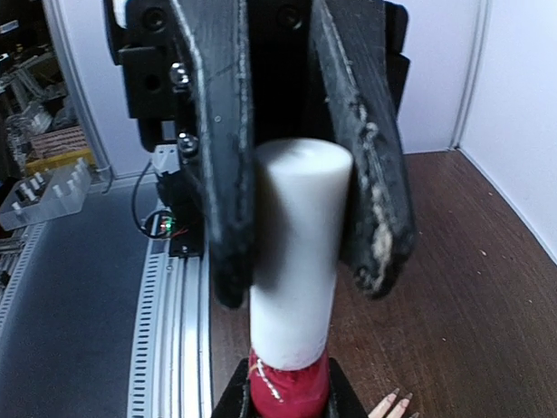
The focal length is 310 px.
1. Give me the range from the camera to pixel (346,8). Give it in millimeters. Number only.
64
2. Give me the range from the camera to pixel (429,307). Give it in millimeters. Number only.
445
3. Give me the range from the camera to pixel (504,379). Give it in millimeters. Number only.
330
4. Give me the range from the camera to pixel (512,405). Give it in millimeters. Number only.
296
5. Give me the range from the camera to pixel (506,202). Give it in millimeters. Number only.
615
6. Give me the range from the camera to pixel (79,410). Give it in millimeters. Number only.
329
